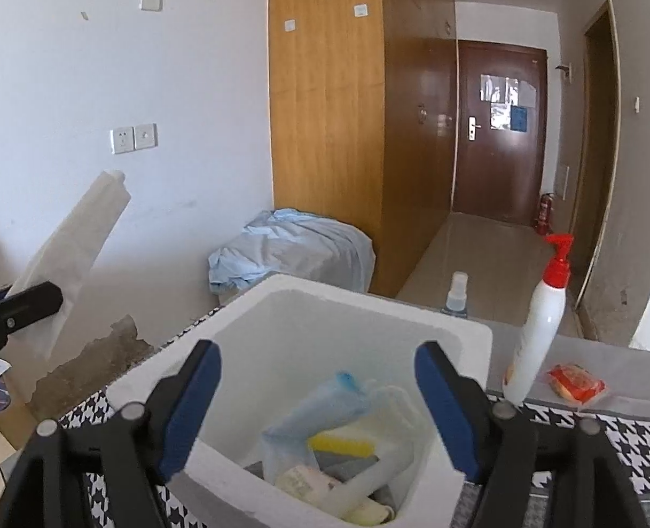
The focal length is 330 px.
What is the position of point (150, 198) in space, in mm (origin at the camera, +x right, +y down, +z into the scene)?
(-615, -230, 1022)

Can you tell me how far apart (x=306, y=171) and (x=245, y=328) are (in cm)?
136.3

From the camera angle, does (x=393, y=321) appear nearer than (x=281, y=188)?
Yes

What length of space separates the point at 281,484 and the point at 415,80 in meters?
1.85

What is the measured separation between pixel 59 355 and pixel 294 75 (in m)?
1.49

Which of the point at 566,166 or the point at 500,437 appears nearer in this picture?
the point at 500,437

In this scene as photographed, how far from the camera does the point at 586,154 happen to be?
1.80 m

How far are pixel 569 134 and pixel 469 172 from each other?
1.28m

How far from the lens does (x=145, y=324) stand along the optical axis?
1101mm

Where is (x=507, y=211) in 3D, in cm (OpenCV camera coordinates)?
(206.9, -58.8, 326.2)

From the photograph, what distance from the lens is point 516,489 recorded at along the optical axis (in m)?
0.05

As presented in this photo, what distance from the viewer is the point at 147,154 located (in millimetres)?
964

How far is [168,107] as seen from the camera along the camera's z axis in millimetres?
980

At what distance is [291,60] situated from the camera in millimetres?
1294

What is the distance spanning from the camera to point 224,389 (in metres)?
0.21

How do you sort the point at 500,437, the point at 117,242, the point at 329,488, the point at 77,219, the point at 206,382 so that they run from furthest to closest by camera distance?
the point at 117,242
the point at 329,488
the point at 77,219
the point at 206,382
the point at 500,437

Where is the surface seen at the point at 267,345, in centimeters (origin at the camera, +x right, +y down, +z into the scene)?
(-4.4, 6.3, 24.4)

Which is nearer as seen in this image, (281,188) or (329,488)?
(329,488)

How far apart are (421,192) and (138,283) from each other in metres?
1.75

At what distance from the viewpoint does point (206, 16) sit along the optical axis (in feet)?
3.16

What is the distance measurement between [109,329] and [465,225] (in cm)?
324.1

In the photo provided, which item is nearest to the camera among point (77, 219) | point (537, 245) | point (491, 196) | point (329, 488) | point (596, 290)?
point (77, 219)

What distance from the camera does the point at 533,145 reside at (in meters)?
2.85
